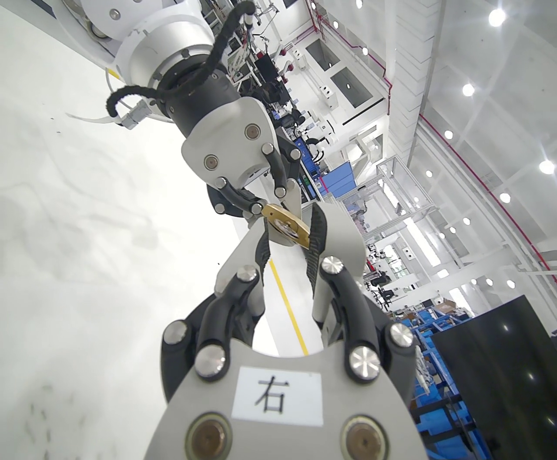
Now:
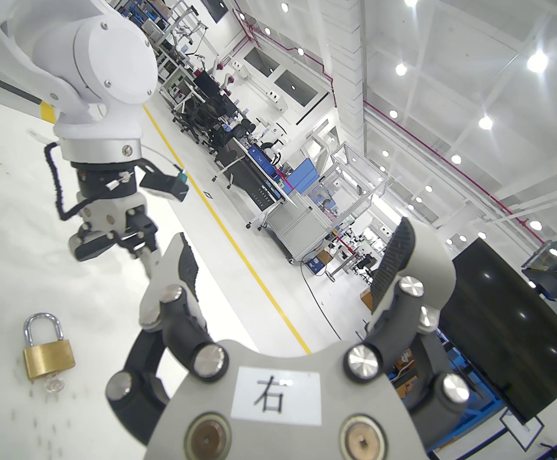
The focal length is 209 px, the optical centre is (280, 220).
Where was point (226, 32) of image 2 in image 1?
[293, 19]
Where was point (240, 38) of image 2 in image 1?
[306, 28]
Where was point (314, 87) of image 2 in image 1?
[370, 90]
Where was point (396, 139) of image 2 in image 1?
[445, 162]
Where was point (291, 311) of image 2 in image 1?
[299, 316]
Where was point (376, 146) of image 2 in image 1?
[421, 163]
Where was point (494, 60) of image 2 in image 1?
out of view
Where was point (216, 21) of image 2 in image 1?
[286, 6]
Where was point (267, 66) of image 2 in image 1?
[327, 60]
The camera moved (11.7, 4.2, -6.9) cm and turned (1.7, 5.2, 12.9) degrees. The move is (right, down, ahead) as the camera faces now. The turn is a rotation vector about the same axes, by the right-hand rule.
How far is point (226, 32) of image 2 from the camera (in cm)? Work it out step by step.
In image 1: (293, 19)
Lens distortion: too large to triangulate
Estimated depth: about 617.4 cm
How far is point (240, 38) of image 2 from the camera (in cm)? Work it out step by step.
In image 1: (306, 28)
Lens distortion: too large to triangulate
Estimated depth: about 653.2 cm
